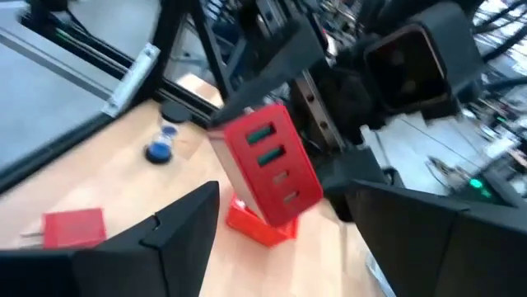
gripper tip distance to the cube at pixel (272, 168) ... 1.4 cm.
